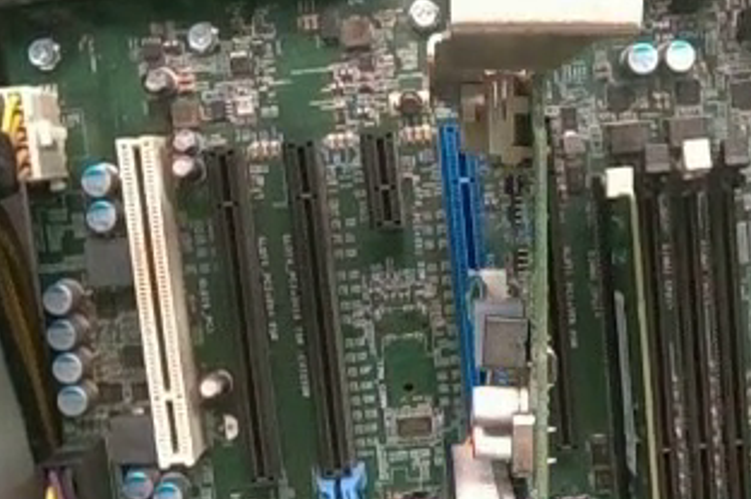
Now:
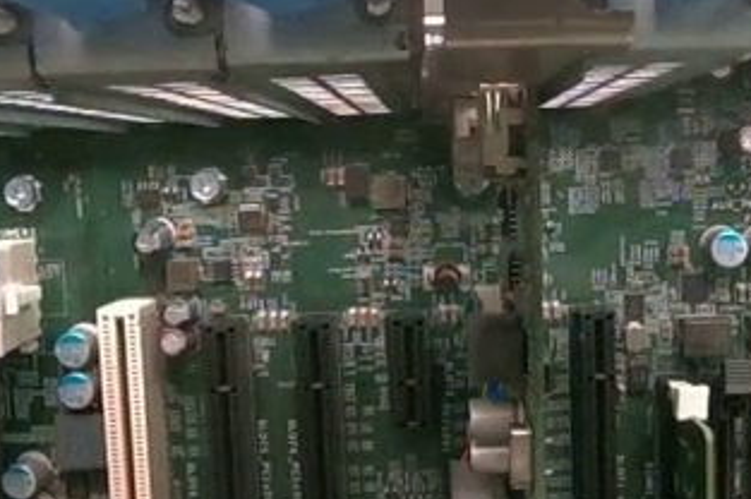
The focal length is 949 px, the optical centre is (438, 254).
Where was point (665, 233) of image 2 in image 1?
[590, 54]
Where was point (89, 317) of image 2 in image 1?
[108, 155]
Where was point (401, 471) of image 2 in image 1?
[382, 273]
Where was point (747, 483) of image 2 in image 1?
[674, 262]
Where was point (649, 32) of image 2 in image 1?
out of view
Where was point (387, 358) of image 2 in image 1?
[363, 174]
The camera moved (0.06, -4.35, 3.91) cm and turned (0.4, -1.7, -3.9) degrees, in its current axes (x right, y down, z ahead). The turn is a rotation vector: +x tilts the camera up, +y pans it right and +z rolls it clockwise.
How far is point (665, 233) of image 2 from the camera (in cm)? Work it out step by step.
Same point in image 1: (590, 54)
Lens distortion: small
With the camera's turn undone = (590, 54) rotated by (-0.4, 1.7, 3.9) degrees = (632, 72)
Shift in y = 72 - 233 = -161 px
Pixels from centre = 72 - 254 = -182 px
Depth = (focal length * move down - pixels from centre * move ahead) / shift = (949 * (-4.35) - (-182) * 3.91) / (-161) = (-4128.15 - (-711.62)) / (-161) = -3416.53 / (-161) = 21.2 cm
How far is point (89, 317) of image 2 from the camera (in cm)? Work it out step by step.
Same point in image 1: (108, 155)
Lens distortion: small
With the camera's turn undone = (108, 155) rotated by (-0.4, 1.7, 3.9) degrees = (147, 142)
Shift in y = 142 - 317 = -175 px
Pixels from centre = 142 - 254 = -112 px
Depth = (focal length * move down - pixels from centre * move ahead) / shift = (949 * (-4.35) - (-112) * 3.91) / (-175) = (-4128.15 - (-437.92)) / (-175) = -3690.23 / (-175) = 21.1 cm
